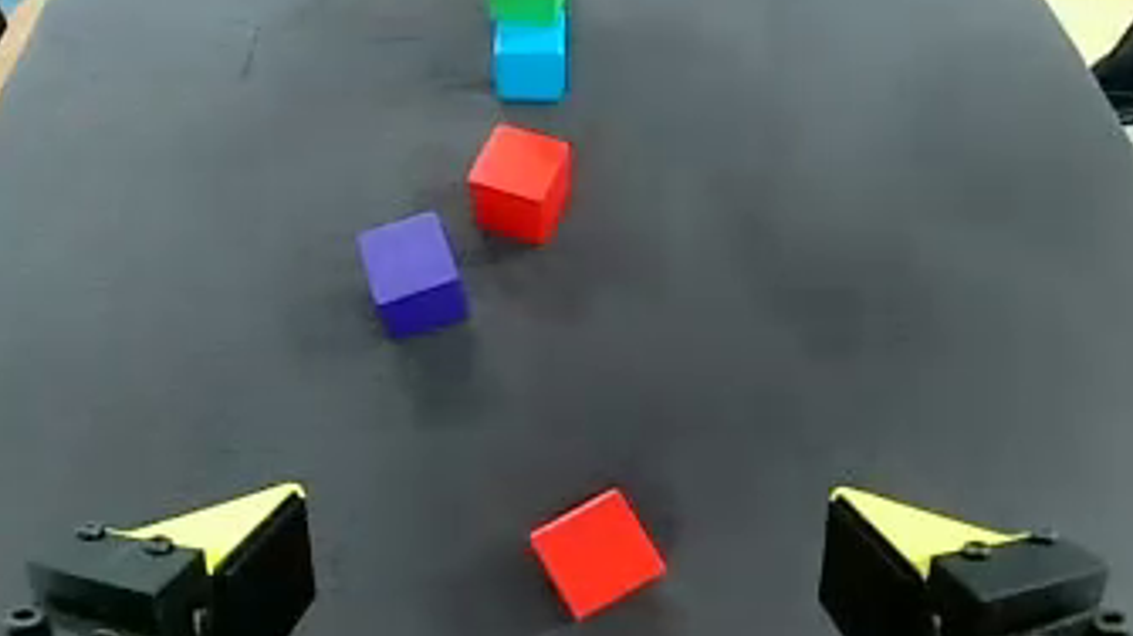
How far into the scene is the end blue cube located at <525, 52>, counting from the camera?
29.7 cm, roughly.
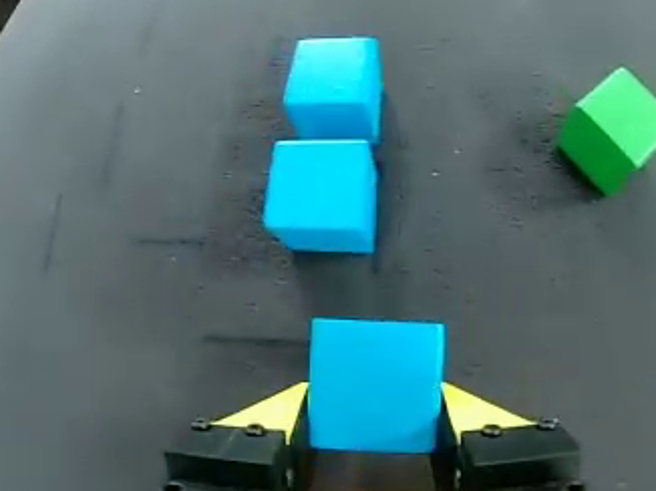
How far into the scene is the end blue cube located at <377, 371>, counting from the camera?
9.0 cm, roughly.
